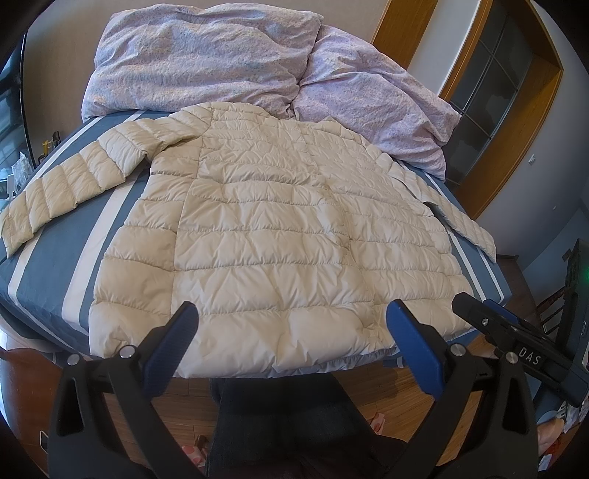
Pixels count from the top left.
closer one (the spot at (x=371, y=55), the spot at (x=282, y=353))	spot at (x=282, y=353)
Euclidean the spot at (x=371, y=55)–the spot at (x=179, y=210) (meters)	0.628
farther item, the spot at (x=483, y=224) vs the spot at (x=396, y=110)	spot at (x=483, y=224)
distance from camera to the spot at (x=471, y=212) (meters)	1.356
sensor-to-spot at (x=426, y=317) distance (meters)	0.223
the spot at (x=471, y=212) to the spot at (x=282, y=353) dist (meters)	1.860
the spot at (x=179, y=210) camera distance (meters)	0.239
